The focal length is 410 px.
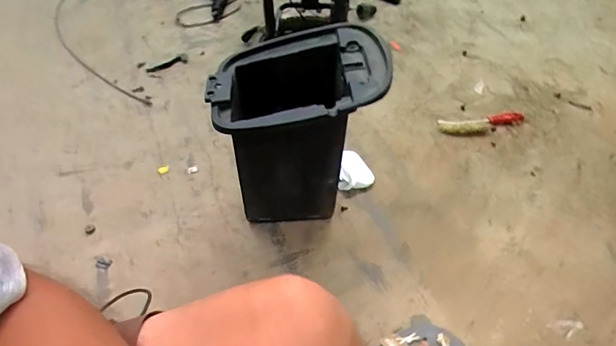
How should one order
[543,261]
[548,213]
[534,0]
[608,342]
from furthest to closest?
[534,0] > [548,213] > [543,261] > [608,342]

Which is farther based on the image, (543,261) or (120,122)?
(120,122)

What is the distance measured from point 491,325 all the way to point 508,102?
0.656m

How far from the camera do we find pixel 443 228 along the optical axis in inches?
33.66

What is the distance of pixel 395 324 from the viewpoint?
0.730 metres

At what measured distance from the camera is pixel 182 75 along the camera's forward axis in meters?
1.088

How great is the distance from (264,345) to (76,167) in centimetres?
84.7

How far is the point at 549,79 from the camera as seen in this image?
1.214 meters

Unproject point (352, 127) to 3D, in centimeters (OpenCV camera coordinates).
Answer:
(11.5, -11.8, 106.4)

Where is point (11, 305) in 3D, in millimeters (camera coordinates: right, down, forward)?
(-198, 89, 275)

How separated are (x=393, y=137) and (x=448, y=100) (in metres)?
0.227

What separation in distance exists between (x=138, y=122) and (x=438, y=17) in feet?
3.359

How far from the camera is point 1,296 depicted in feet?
0.902

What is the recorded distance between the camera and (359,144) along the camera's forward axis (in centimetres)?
102.2

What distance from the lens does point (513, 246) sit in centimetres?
83.0

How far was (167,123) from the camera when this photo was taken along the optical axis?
3.362 feet

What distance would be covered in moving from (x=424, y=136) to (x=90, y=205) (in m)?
0.784

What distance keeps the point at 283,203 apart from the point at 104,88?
62.4 cm

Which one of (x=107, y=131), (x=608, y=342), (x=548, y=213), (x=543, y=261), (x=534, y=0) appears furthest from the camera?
(x=534, y=0)

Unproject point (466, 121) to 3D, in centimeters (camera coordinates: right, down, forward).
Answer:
(40.8, -13.3, 106.6)

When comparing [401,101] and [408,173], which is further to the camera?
[401,101]

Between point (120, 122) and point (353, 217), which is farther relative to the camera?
point (120, 122)

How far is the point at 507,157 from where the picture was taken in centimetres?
100.4
